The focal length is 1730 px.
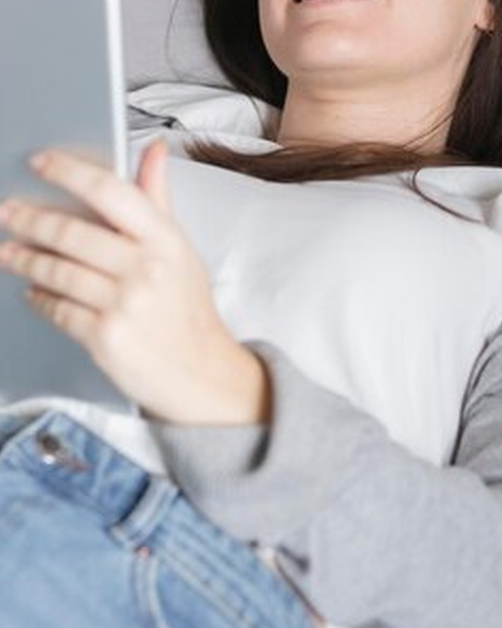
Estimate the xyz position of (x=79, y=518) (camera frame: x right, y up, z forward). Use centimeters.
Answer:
(-10, -11, 97)

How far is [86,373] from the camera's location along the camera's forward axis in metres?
1.00

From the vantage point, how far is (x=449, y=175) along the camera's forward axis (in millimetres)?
1252

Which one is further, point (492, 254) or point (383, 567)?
point (492, 254)

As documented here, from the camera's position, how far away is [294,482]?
92 centimetres

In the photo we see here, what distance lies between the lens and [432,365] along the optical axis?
1.11m

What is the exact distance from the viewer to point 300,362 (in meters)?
1.08

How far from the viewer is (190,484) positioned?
3.11ft

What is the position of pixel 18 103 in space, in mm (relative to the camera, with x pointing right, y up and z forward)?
(-123, 111, 909)

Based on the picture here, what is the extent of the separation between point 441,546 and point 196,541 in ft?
0.44

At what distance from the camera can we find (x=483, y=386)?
1139 mm

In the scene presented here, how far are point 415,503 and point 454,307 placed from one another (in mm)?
218

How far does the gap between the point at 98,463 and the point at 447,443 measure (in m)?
0.25

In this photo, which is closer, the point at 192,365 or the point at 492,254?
the point at 192,365

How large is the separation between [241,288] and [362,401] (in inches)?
4.2

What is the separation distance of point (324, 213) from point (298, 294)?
74 millimetres

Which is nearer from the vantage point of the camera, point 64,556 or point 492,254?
point 64,556

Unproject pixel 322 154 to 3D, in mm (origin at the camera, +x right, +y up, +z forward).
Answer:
(54, 120, 1299)

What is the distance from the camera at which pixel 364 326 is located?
1081 mm

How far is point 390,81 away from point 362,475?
48 cm

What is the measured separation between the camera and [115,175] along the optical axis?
2.91 feet
